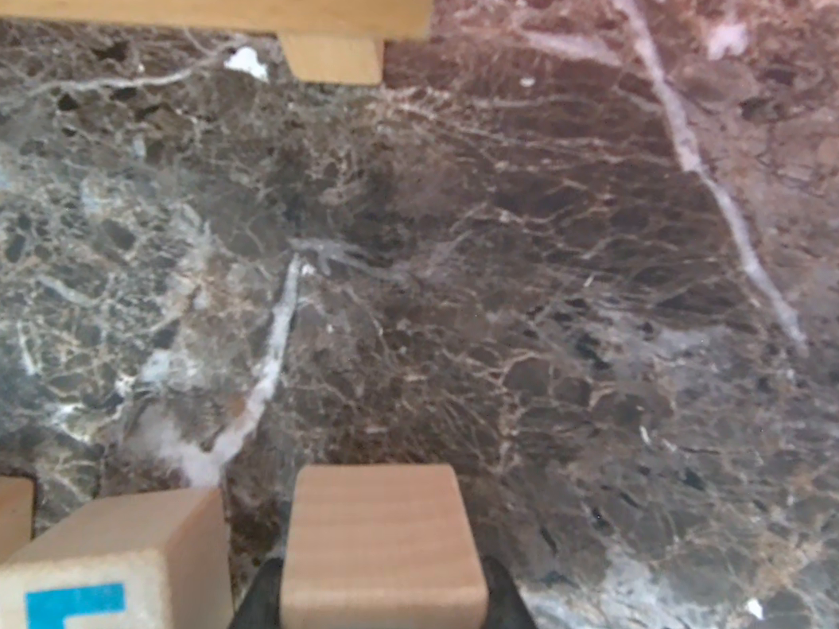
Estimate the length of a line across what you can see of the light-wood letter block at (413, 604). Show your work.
Physical size ≈ 2.9 cm
Edges: (281, 604), (487, 604)
Apparent size = 487 - 281 = 206 px
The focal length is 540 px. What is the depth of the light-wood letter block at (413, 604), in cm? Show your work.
Distance from the camera = focal length * physical size / apparent size = 540 * 2.9 / 206 = 7.6 cm
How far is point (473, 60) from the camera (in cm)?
11.4
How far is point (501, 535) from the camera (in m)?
0.112
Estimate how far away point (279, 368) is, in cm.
11.4
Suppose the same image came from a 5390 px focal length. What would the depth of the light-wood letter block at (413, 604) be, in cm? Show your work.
Distance from the camera = focal length * physical size / apparent size = 5390 * 2.9 / 206 = 75.9 cm
